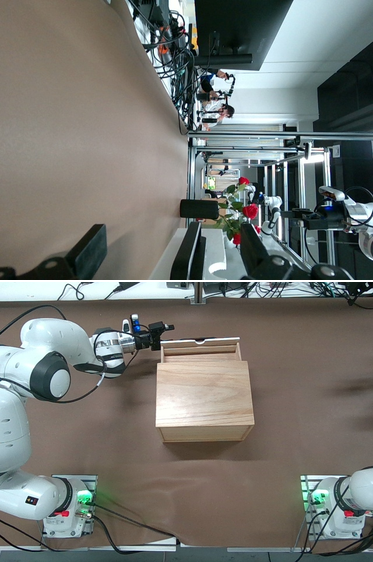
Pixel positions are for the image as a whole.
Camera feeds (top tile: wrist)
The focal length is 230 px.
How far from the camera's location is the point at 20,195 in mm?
203

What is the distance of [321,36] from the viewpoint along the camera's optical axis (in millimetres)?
3306

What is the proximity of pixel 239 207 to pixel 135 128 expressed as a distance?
793mm

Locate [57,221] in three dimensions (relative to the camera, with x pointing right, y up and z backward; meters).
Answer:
(-0.147, -0.088, -0.252)

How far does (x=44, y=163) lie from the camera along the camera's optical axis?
0.761 ft

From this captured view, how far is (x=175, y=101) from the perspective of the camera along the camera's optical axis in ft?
3.215

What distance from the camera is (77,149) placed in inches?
11.34

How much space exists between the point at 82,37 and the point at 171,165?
0.694 meters

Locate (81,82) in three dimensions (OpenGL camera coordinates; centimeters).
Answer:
(-13.9, 7.8, -29.2)

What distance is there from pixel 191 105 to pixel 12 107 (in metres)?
1.166

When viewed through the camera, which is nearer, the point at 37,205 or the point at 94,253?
the point at 94,253

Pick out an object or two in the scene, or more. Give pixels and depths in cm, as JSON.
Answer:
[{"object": "dark monitor", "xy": [239, 29], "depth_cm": 84.5}]

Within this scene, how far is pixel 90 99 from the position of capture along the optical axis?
0.315 meters

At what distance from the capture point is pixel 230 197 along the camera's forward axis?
122.1cm

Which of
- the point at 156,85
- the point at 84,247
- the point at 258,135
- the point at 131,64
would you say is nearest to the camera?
the point at 84,247

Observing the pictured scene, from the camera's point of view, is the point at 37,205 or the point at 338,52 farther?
the point at 338,52

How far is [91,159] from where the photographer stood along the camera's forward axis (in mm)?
322

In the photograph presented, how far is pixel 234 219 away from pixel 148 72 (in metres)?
0.891
